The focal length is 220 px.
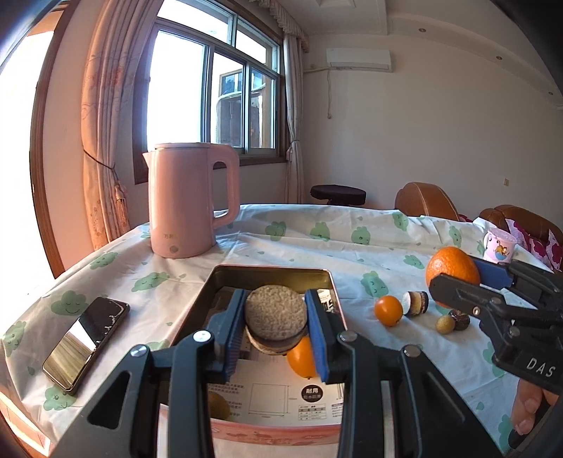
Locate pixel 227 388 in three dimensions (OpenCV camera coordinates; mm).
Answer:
(-42, 130, 155)

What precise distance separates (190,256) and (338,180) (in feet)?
7.89

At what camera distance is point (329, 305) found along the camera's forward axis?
0.779 feet

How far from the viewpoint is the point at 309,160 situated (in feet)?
8.26

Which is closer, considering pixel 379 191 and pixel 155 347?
pixel 155 347

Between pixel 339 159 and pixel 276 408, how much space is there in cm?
261.8

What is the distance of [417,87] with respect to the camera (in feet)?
5.27

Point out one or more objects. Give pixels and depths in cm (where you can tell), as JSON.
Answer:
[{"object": "pink kettle", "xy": [192, 200], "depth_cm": 36.6}, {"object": "open metal tin", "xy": [267, 270], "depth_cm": 27.4}, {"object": "pink cartoon cup", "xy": [500, 244]}, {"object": "small yellowish fruit", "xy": [444, 323], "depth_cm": 19.0}, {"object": "phone", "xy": [86, 343]}, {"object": "yellow-green fruit", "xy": [220, 405], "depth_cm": 12.3}]

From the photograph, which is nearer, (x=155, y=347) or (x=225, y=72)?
(x=155, y=347)

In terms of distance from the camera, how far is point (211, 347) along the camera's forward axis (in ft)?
0.24

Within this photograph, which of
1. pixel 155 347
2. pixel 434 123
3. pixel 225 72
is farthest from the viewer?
pixel 434 123

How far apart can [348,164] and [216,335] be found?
8.607 feet

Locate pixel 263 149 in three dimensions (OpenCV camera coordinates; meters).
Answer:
(-0.125, -0.931, 2.044)

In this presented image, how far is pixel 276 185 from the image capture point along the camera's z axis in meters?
2.25

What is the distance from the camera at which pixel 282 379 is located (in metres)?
0.17

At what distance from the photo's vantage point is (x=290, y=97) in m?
1.95

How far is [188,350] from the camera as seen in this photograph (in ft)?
0.22

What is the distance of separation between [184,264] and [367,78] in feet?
9.08
